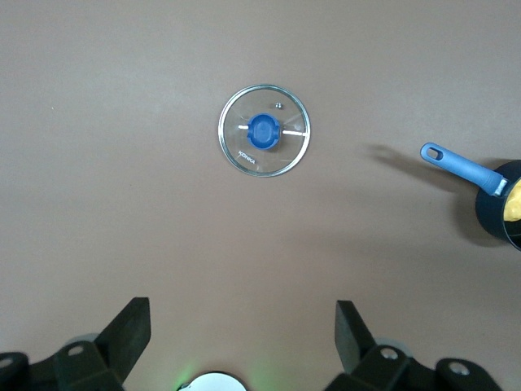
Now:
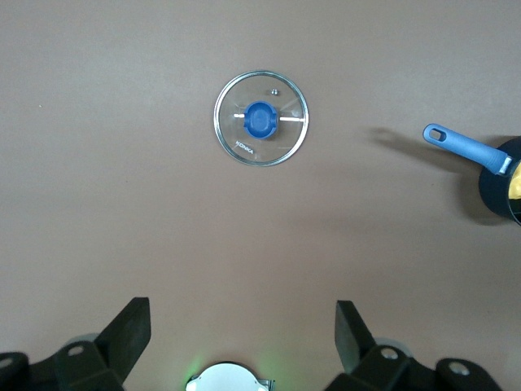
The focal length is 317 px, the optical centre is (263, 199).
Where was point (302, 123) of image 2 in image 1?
[304, 137]
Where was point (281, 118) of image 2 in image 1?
[284, 131]
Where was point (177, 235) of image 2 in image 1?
[175, 241]
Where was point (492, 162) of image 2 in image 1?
[487, 183]
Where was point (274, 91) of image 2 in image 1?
[278, 105]
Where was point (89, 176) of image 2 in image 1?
[93, 178]
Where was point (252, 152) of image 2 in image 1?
[254, 163]
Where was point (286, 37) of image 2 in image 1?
[292, 54]
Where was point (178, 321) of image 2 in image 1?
[172, 327]
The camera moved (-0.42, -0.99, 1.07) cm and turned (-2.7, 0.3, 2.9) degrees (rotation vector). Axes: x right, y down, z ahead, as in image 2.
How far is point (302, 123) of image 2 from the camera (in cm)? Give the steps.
Same point in image 1: (304, 137)
Lens distortion: small
With the camera's turn undone = (304, 137) rotated by (2.7, -0.3, -2.9) degrees = (299, 119)
Shift in y = 119 − 123 = -4 px, too small to triangulate
Depth ≈ 58.1 cm
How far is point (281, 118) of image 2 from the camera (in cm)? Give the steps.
Same point in image 1: (284, 131)
Lens distortion: small
With the camera's turn undone = (284, 131) rotated by (2.7, -0.3, -2.9) degrees = (279, 114)
Shift in y = 114 − 118 = -4 px, too small to triangulate
Depth ≈ 58.0 cm
